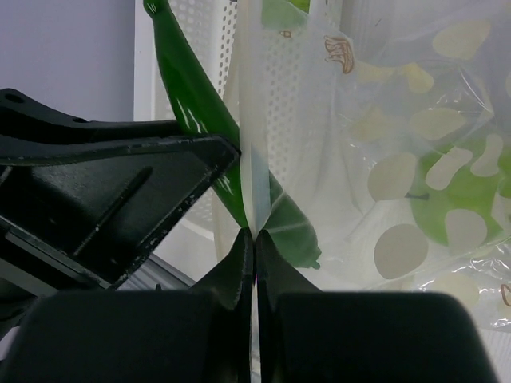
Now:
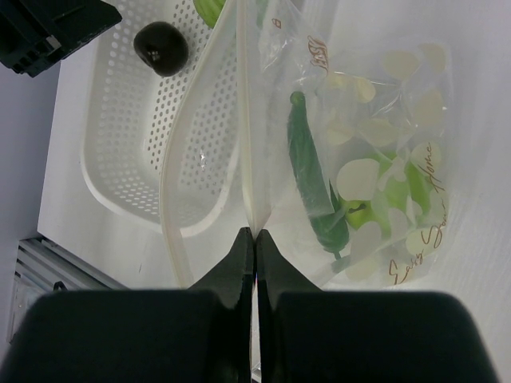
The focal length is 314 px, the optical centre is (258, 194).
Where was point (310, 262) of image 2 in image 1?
[396, 271]
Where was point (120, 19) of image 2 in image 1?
moved
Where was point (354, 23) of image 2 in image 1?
out of view
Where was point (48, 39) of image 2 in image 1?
moved
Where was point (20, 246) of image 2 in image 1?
hidden
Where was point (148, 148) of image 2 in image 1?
hidden
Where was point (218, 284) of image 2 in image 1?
on the gripper
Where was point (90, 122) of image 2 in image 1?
hidden
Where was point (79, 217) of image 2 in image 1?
hidden
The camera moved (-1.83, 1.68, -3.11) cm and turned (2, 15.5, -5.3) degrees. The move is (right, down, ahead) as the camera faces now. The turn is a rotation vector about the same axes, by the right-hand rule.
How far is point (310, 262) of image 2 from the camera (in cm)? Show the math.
Match in image 1: (396, 271)
Lens distortion: small
Without the rotation = (396, 271) rotated by (-2, -15.5, 5.3) degrees = (297, 285)
Disparity in y = 285 - 262 = 23 px
Pixels from centre = 285 - 194 = 91 px
Depth = (focal length * move down - pixels from centre * move ahead) / disparity = (314 * 1.68 - 91 * (-3.11)) / 23 = (527.52 - (-283.01)) / 23 = 810.53 / 23 = 35.2 cm
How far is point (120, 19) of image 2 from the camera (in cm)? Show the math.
Match in image 1: it moved, so can't triangulate
Depth: about 30.5 cm
